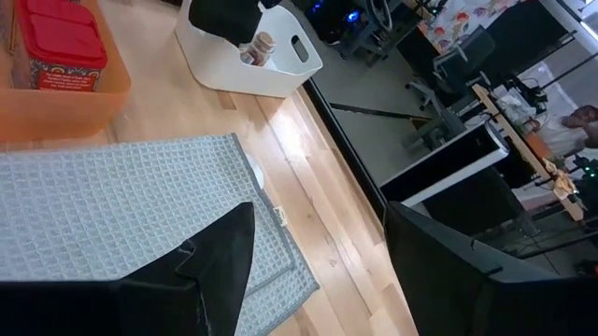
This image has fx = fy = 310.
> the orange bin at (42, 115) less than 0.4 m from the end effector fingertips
Yes.
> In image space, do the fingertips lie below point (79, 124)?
Yes.
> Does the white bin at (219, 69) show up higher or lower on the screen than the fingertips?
Higher.
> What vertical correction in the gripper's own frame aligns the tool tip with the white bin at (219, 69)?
0.034 m up.
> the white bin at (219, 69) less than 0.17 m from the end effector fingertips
No.
